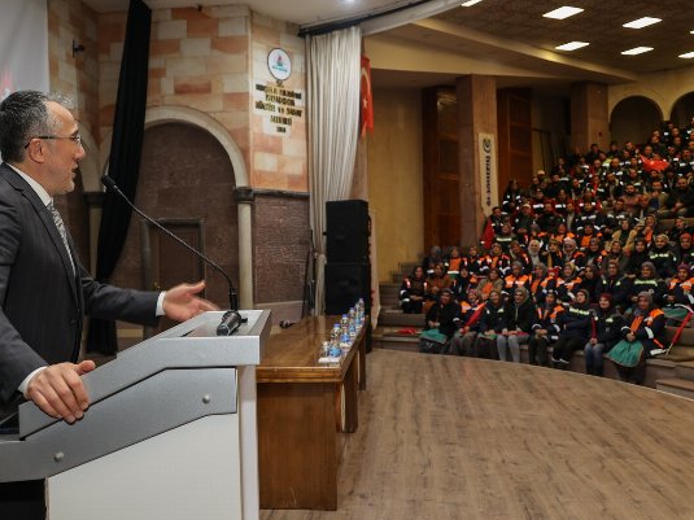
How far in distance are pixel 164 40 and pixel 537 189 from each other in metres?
7.10

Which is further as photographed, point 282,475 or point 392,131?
point 392,131

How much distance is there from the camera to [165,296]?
1.56m

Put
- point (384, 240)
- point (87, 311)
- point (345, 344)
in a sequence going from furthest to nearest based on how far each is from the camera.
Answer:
point (384, 240) > point (345, 344) > point (87, 311)

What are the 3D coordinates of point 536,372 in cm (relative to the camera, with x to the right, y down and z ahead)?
(170, 102, 616)

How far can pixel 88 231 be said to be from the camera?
24.8ft

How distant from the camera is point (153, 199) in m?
7.77

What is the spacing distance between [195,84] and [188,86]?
0.07 meters

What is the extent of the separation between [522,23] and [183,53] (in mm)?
5599

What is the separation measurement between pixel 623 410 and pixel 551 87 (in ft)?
36.3

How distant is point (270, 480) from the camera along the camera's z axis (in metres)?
2.96

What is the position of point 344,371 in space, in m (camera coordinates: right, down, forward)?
(-0.01, 0.51, 3.12)

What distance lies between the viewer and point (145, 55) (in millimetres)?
7483

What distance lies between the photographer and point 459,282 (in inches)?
359

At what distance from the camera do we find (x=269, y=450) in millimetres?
2961

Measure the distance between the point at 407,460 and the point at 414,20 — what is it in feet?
19.3

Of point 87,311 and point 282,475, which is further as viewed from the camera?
point 282,475

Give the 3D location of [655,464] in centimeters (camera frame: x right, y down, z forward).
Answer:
(154, 103, 344)

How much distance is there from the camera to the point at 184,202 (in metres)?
7.75

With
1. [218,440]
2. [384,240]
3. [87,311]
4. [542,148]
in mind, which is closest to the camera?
[218,440]

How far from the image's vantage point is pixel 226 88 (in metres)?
7.60

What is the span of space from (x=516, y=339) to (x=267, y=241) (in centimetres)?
298

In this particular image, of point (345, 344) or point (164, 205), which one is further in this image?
point (164, 205)
